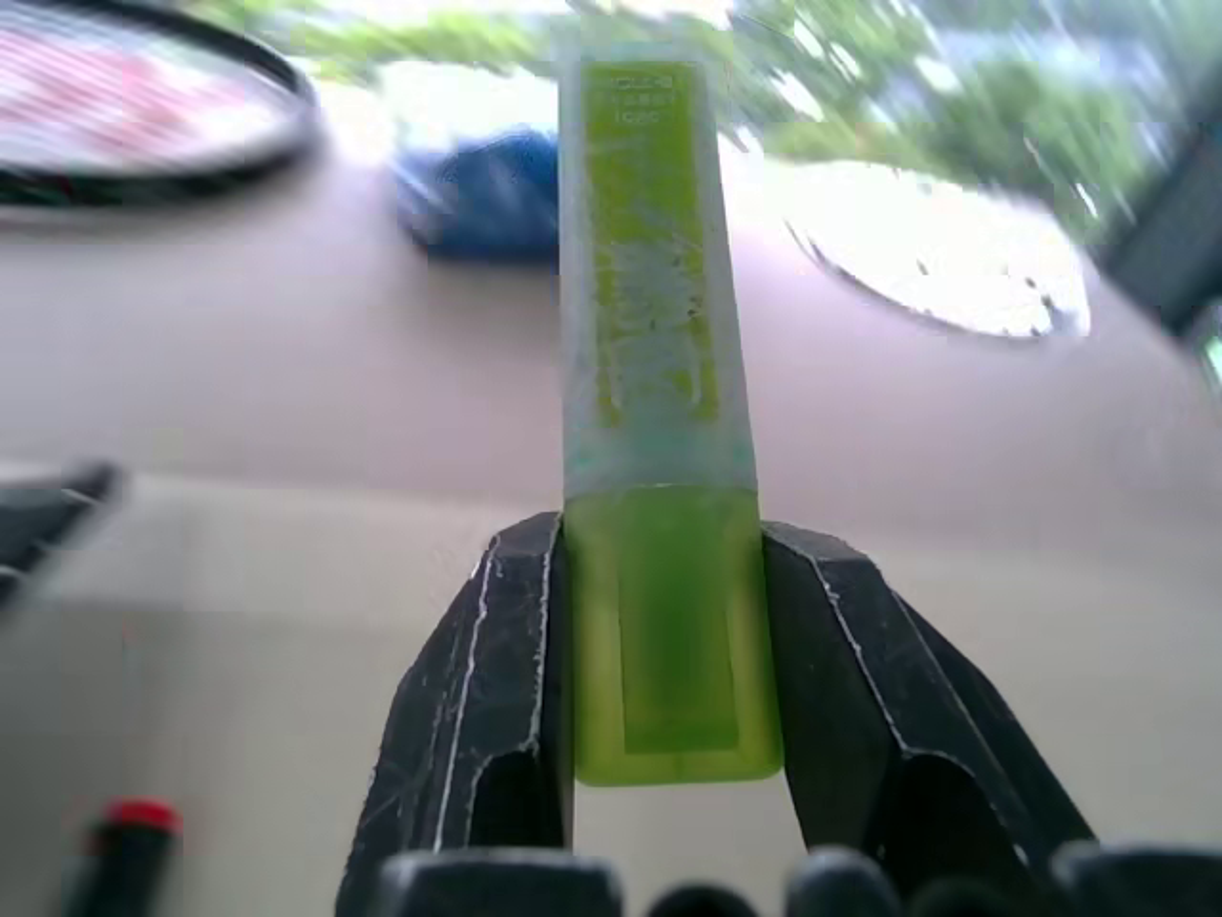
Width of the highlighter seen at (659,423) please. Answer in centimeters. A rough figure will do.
2 centimeters
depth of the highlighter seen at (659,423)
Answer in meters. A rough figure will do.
0.09 meters
